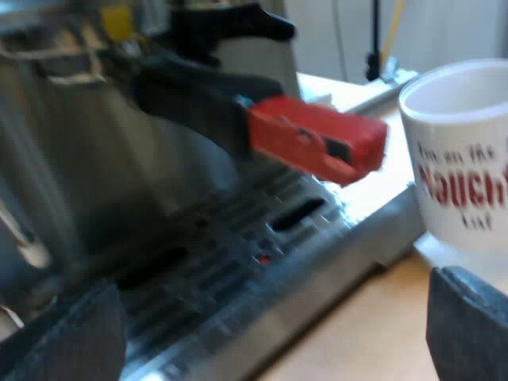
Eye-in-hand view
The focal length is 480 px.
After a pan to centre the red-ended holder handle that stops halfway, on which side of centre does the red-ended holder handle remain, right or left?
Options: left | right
right

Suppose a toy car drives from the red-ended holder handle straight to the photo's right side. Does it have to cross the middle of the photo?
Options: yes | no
no

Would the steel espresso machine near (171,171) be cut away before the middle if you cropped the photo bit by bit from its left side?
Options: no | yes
yes

